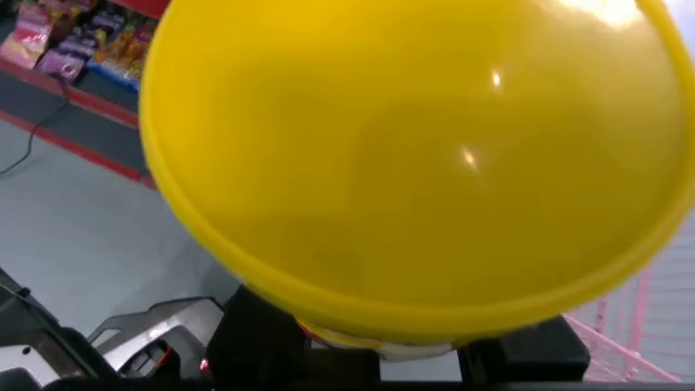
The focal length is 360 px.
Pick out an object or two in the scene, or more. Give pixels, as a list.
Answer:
- yellow lid (424, 152)

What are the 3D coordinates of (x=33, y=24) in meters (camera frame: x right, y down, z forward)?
(-0.781, -0.433, 0.895)

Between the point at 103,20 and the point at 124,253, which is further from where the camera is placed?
the point at 124,253

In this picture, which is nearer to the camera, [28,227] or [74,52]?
[74,52]

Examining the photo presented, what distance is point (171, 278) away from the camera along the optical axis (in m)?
1.142

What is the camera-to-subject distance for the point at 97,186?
1.251 metres

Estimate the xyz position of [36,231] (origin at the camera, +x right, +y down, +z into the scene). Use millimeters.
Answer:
(-1043, 115, 1207)

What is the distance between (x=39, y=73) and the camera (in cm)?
88.0

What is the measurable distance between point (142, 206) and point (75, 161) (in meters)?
0.323

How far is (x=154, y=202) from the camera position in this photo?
4.048 feet

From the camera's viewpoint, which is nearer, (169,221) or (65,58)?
(65,58)

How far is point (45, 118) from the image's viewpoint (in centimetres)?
128.7

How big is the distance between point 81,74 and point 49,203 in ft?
2.042

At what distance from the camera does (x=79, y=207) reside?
1228 mm

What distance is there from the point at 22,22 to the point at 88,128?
42.8 cm

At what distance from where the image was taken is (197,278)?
3.747 feet

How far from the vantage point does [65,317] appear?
1103 millimetres

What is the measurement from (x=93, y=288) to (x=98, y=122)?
0.581 m
